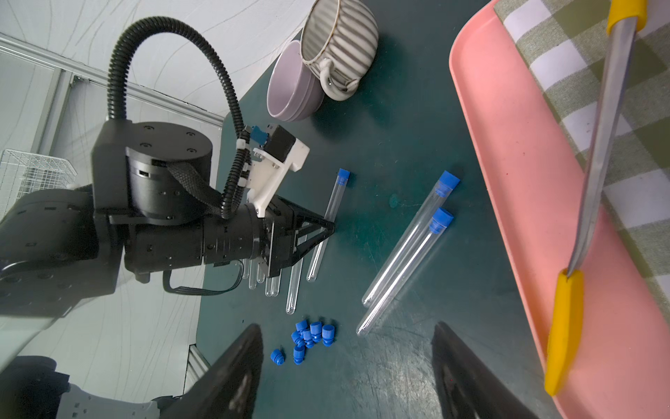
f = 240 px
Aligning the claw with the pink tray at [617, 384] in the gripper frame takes 156 millimeters to the right and 59 millimeters down.
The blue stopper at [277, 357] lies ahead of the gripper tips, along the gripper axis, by 168 millimeters.
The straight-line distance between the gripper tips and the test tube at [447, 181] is 172 millimeters.
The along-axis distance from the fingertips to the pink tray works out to 16 millimeters.
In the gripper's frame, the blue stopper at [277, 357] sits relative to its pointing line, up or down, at 279 millimeters down.
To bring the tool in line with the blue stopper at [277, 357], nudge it left.
